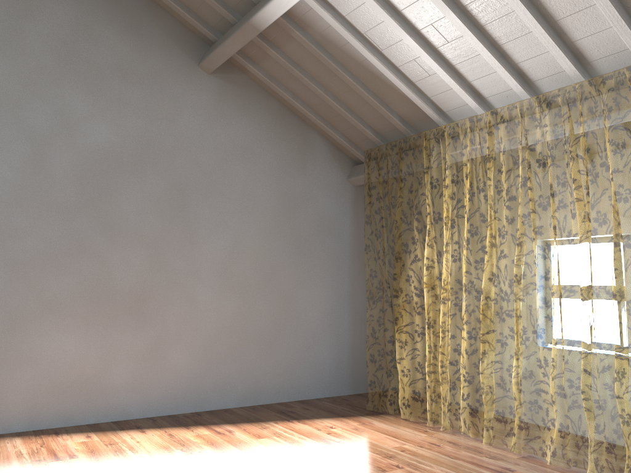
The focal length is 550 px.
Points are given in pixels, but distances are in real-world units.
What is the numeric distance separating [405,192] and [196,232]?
1138cm

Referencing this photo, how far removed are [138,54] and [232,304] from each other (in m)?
2.45

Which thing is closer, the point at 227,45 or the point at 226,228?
the point at 227,45

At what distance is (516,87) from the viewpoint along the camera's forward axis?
4.08 meters

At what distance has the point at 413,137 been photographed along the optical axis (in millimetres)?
14973

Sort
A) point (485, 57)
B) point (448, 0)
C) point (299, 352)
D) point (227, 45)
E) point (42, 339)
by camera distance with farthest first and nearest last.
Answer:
point (299, 352)
point (227, 45)
point (42, 339)
point (485, 57)
point (448, 0)

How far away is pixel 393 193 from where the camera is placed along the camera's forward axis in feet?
53.7

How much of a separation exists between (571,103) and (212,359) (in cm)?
991

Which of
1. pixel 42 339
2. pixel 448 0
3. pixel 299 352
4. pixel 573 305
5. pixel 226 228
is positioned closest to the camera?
pixel 448 0

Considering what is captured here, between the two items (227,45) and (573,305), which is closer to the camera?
(227,45)

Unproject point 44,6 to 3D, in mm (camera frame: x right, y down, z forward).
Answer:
(-2243, -1906, 4525)

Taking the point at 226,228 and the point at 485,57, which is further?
the point at 226,228

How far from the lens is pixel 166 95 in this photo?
505 cm

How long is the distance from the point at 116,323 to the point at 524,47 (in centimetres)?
386

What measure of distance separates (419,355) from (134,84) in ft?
38.2

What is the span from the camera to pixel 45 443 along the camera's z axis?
3922mm

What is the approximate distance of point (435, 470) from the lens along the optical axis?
3.49 meters

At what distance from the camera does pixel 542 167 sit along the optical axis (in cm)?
1242

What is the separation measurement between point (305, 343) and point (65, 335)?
7.58 feet

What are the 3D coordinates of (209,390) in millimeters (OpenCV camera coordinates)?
(-987, 1428, 5074)

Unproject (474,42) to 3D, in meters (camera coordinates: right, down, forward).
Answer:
(1.12, -1.37, 3.85)

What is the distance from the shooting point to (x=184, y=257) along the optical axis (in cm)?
503

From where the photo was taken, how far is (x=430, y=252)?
2308 cm
